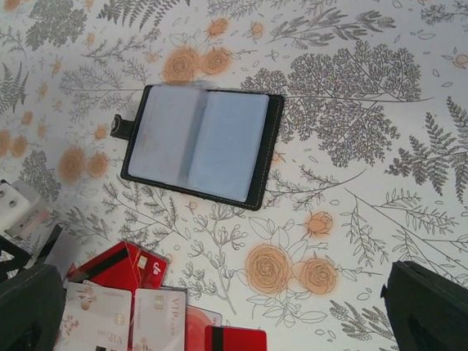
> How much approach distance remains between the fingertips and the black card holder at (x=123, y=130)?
0.276 m along the approach axis.
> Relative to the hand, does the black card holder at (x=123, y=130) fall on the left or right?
Looks like left.
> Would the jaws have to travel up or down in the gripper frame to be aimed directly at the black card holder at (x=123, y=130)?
Shift down.
